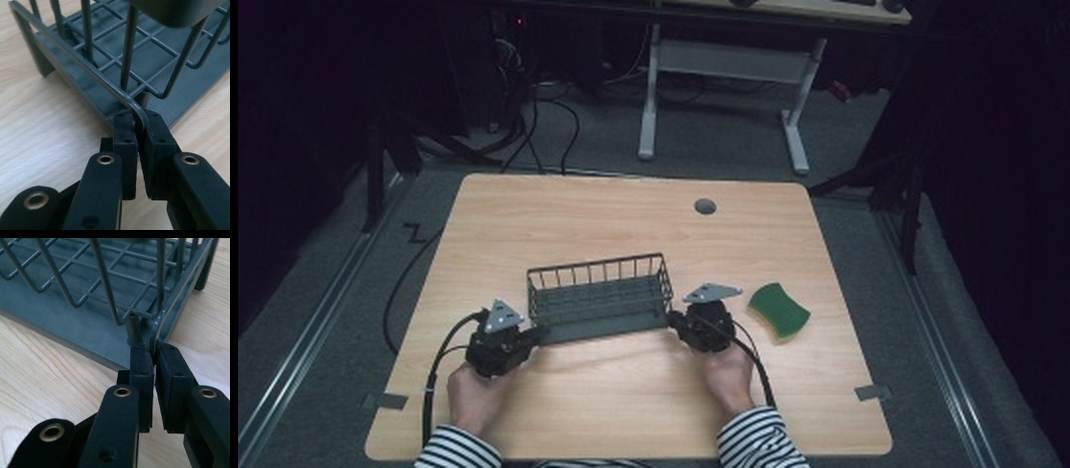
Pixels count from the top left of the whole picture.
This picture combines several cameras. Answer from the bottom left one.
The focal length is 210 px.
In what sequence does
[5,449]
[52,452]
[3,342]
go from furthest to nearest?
[3,342], [5,449], [52,452]

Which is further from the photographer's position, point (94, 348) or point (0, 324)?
point (0, 324)

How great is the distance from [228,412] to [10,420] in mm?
127

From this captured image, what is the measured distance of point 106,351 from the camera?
0.123 metres

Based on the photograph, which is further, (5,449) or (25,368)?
(25,368)

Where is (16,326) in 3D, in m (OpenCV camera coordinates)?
(-0.078, -0.021, 0.174)

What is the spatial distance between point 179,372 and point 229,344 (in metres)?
0.081

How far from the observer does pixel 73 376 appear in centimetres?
14.3

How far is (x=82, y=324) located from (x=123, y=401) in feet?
0.271

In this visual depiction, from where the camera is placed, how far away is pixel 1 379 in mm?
151

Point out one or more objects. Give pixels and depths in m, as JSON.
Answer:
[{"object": "flat tray", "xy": [77, 326], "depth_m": 0.139}]

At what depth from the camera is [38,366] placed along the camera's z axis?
0.496 feet

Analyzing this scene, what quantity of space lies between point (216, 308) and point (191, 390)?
4.13 inches

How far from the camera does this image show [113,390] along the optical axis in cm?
7.2

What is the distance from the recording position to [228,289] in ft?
0.516

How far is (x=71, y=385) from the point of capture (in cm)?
14.0

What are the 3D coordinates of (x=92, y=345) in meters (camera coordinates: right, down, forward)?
(-0.013, -0.004, 0.129)

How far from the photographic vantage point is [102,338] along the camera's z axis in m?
0.128
